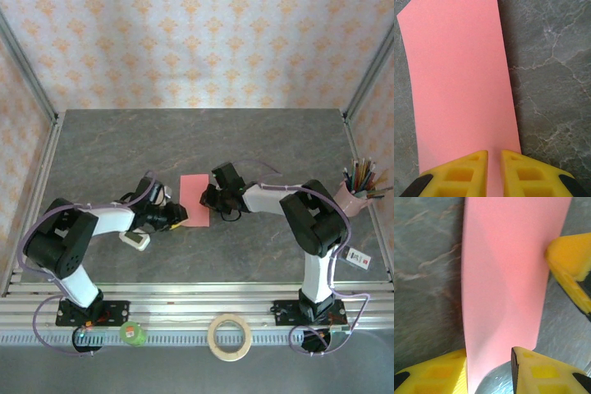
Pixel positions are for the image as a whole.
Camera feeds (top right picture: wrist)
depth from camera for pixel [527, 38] approximately 0.074 meters
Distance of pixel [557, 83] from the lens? approximately 0.070 meters
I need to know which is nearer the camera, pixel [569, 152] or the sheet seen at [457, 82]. pixel [569, 152]
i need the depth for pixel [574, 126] approximately 0.068 meters
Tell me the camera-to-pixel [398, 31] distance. approximately 0.140 meters
